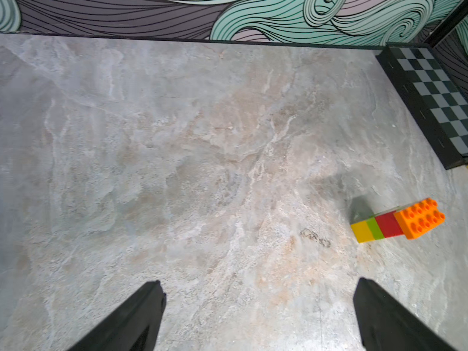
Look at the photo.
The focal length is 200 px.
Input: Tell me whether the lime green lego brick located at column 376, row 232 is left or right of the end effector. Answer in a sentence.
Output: Measured against the claw, the lime green lego brick located at column 376, row 232 lies right.
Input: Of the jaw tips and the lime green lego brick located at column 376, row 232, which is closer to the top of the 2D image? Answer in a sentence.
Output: The lime green lego brick located at column 376, row 232 is closer to the top edge than the jaw tips.
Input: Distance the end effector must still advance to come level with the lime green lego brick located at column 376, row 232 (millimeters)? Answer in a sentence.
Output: In the pointing direction, the distance still to close between the jaws and the lime green lego brick located at column 376, row 232 is 178 millimeters.
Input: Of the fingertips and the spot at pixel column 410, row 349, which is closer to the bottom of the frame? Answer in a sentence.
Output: The spot at pixel column 410, row 349 is nearer the bottom of the frame than the fingertips.
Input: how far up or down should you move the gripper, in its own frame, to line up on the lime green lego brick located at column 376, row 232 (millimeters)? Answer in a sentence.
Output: The up/down move of the end effector in its own frame that lines it up with the lime green lego brick located at column 376, row 232 is 127 millimeters down.
